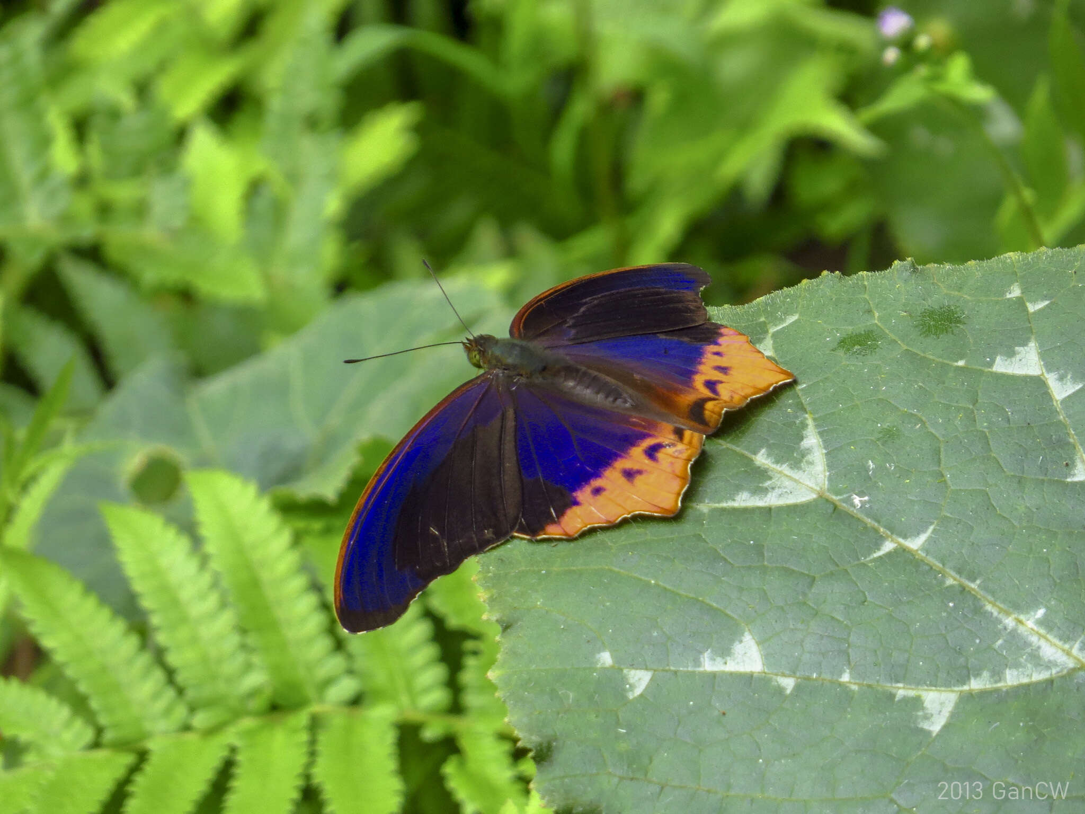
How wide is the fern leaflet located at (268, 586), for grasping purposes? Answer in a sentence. I'd estimate 1.2 cm.
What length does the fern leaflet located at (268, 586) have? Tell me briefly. Around 4.1 cm long.
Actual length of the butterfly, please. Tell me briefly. Roughly 6.5 cm.
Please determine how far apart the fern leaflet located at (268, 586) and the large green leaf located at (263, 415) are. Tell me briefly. About 6.6 cm, straight-line.
